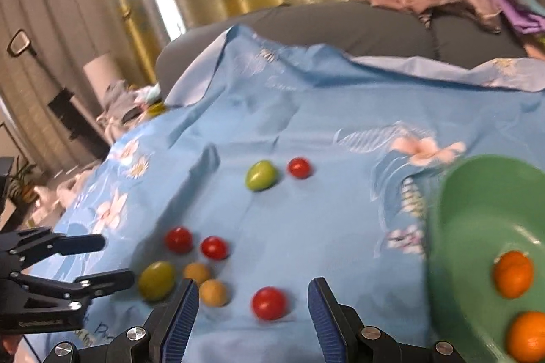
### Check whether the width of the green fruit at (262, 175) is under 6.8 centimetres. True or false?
True

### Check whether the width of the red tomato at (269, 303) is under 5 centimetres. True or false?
True

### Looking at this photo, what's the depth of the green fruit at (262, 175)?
31.6 centimetres

